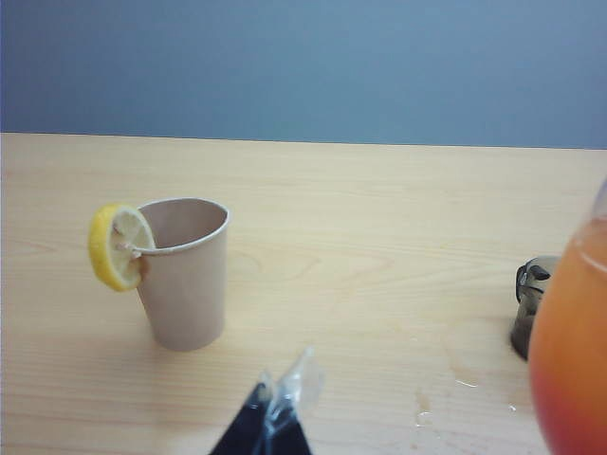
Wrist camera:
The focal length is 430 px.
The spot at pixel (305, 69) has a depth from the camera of 69.0 centimetres.
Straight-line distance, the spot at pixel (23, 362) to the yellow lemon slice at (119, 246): 13.5 centimetres.
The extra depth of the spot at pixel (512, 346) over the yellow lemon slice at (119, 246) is 6.9 centimetres.
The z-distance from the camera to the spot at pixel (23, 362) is 30.4 centimetres.
